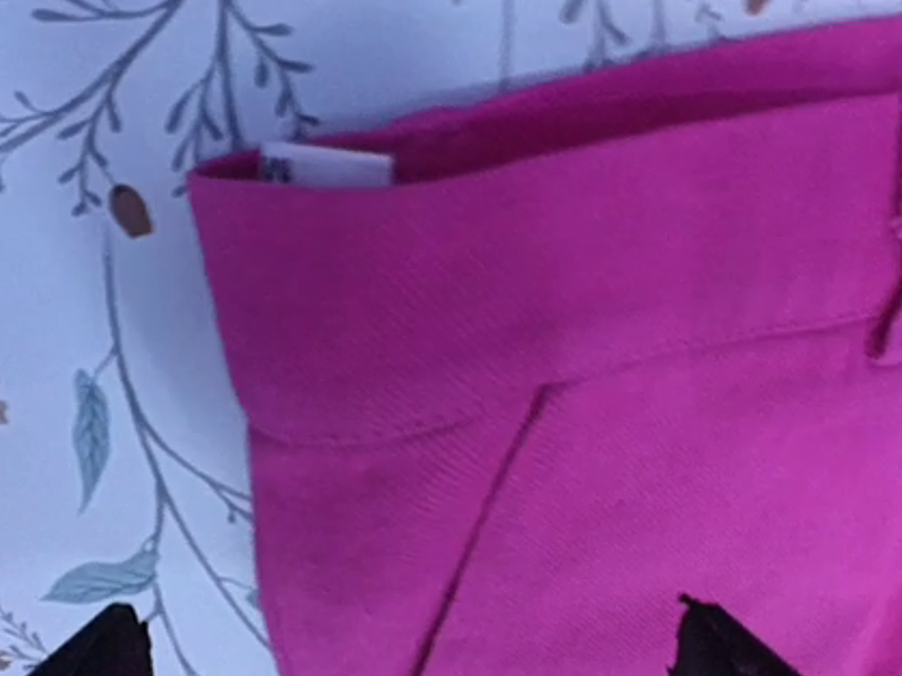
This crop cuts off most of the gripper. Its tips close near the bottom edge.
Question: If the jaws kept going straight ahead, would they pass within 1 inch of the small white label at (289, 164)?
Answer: no

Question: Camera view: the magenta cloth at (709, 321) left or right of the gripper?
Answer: right

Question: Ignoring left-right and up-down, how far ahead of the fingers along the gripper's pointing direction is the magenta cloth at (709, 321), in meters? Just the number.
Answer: 0.037

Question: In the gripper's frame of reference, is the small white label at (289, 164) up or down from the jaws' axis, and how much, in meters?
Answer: 0.060 up

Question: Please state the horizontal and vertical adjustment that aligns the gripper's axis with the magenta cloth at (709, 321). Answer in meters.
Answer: 0.049 right, 0.031 up

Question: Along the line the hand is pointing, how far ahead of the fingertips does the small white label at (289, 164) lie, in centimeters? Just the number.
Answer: 2.8

